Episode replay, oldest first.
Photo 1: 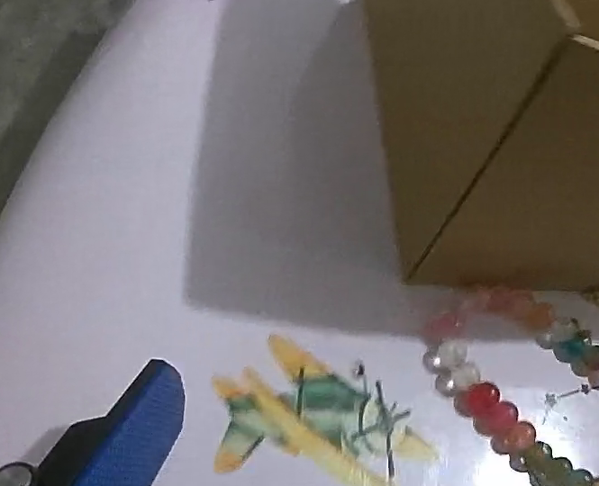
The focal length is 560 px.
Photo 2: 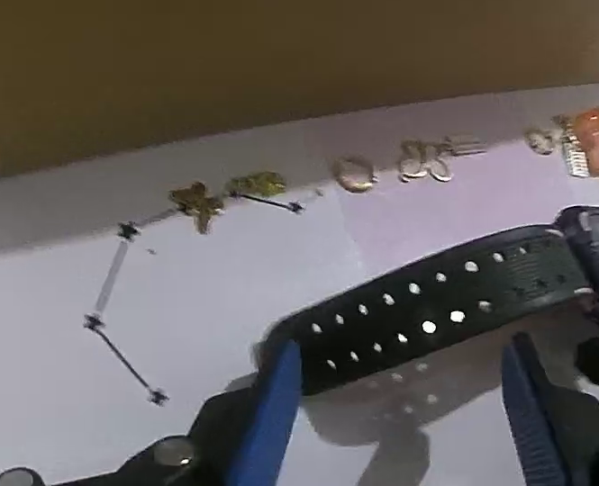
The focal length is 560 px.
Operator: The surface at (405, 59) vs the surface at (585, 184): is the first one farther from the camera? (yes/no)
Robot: No.
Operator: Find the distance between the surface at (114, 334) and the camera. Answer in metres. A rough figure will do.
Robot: 0.13 meters.
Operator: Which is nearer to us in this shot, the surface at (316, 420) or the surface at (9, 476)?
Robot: The surface at (9, 476).
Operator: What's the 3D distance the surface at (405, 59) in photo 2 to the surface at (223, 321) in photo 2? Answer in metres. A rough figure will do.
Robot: 0.10 meters.
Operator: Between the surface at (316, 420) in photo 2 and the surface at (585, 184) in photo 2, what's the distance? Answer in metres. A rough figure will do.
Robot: 0.14 meters.
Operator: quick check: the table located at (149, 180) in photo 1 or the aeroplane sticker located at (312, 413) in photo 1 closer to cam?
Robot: The aeroplane sticker.
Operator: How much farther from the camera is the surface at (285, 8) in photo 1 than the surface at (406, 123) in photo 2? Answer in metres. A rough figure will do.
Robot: 0.09 meters.
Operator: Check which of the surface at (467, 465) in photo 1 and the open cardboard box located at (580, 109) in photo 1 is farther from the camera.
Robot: The surface at (467, 465) in photo 1.
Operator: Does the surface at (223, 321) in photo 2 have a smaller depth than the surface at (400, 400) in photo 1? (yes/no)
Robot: Yes.
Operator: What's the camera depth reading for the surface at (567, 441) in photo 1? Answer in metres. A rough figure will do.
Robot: 0.17 meters.
